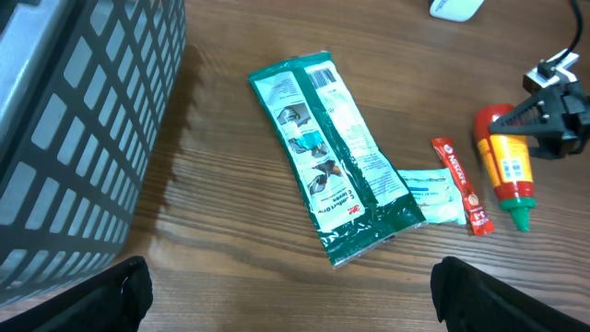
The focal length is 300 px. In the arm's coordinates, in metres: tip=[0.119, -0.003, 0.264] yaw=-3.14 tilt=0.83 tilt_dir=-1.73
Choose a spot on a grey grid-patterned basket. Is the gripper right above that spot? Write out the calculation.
Grey grid-patterned basket: pixel (90, 51)
Where the gripper would land: (253, 277)
Error right in the picture: about -0.116 m
Error up in the picture: about 0.125 m
Picture right, in the arm's axes = (cos(yaw), sin(yaw)) = (cos(-3.14), sin(-3.14)) = (-1.000, -0.002)
Picture up, in the arm's axes = (-sin(yaw), cos(yaw)) = (0.002, -1.000)
Move = error right * picture right + error up * picture up = -0.116 * (-1.000, -0.002) + 0.125 * (0.002, -1.000) = (0.116, -0.125) m
New position = tip + move = (0.119, -0.003) + (0.116, -0.125) = (0.235, -0.128) m
Length of the move = sqrt(0.116^2 + (-0.125)^2) = 0.171 m
Lined up (within 0.02 m)? 0.171 >= 0.02, so no
